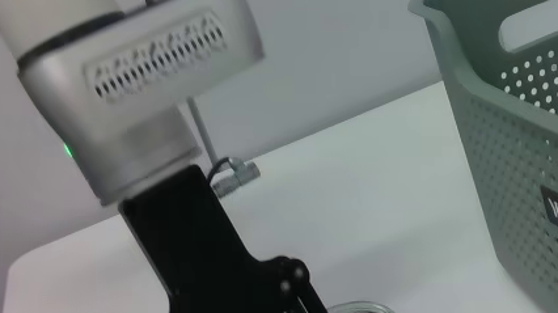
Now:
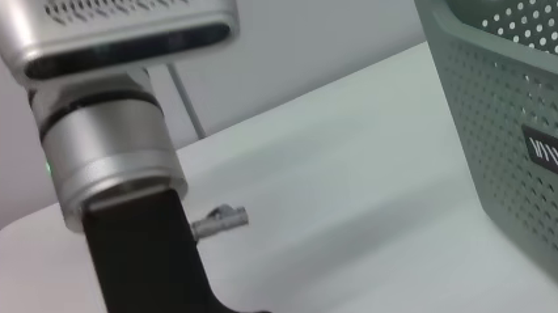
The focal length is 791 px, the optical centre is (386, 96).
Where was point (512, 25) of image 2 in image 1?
[531, 77]
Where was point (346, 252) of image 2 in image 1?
[361, 297]
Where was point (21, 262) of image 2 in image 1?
[38, 293]
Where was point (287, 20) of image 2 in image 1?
[306, 57]
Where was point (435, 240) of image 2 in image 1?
[450, 289]
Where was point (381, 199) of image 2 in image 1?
[396, 244]
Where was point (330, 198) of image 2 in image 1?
[346, 240]
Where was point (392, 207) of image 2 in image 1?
[407, 253]
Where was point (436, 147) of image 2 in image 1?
[452, 192]
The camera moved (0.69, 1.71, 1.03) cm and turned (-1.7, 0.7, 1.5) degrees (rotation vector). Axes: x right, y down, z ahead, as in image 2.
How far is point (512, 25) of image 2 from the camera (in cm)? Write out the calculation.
Match in image 1: (531, 77)
Lens distortion: small
With the camera's turn undone = (531, 77) rotated by (1.7, -0.7, -1.5) degrees = (520, 50)
Parallax in y = 50 − 25 = 25 px
Pixels from centre = 50 − 96 = -46 px
Depth = (focal length × move down − pixels from centre × move ahead) / parallax = (791 × 1.71 − (-46) × 1.03) / 25 = (1352.61 − (-47.38)) / 25 = 1399.99 / 25 = 56.0 cm
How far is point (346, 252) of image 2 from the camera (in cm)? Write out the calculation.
Match in image 1: (361, 297)
Lens distortion: small
With the camera's turn undone = (361, 297) rotated by (1.7, -0.7, -1.5) degrees = (356, 273)
Parallax in y = 273 − 252 = 21 px
Pixels from centre = 273 − 96 = 177 px
Depth = (focal length × move down − pixels from centre × move ahead) / parallax = (791 × 1.71 − 177 × 1.03) / 21 = (1352.61 − 182.31) / 21 = 1170.3 / 21 = 55.7 cm
